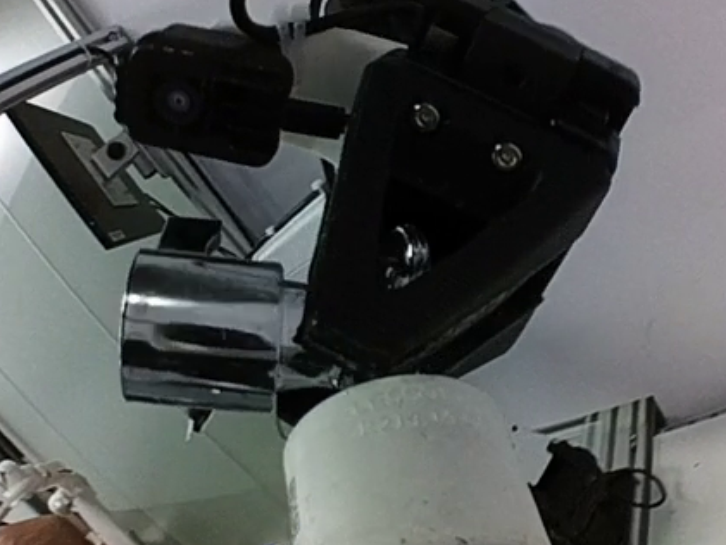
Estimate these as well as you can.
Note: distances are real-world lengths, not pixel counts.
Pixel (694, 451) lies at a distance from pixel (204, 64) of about 0.62 meters.
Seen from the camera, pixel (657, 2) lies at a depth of 0.40 meters.
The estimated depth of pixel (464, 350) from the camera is 0.13 meters.
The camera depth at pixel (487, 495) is 0.07 meters.
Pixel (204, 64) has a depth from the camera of 0.16 meters.
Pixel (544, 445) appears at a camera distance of 0.48 meters.
